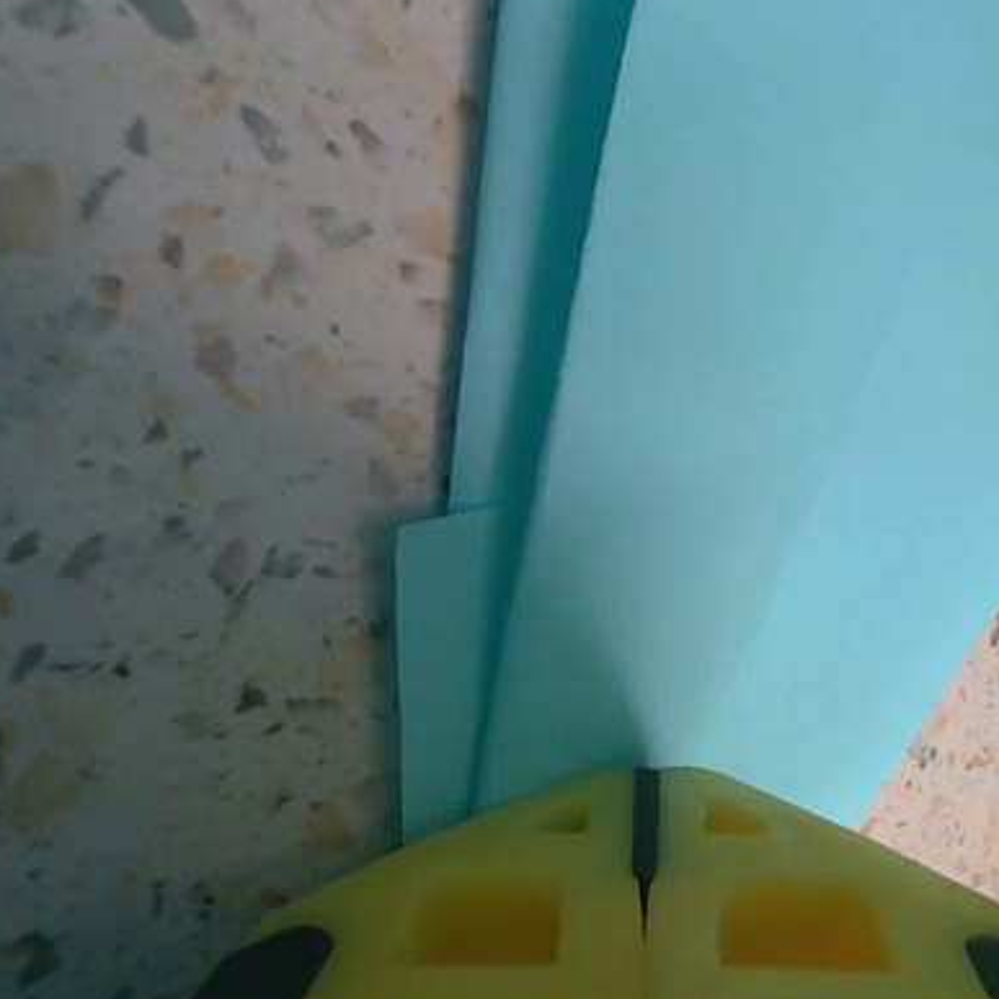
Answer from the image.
<question>sideways + vertical offset from gripper axis to the paper seen at 824,429
(1) 17 millimeters to the right, 31 millimeters down (2) 17 millimeters to the right, 31 millimeters up</question>
<answer>(2) 17 millimeters to the right, 31 millimeters up</answer>
<question>How far to go forward till I'm level with the paper seen at 824,429? A rough figure will do.</question>
<answer>21 millimeters</answer>
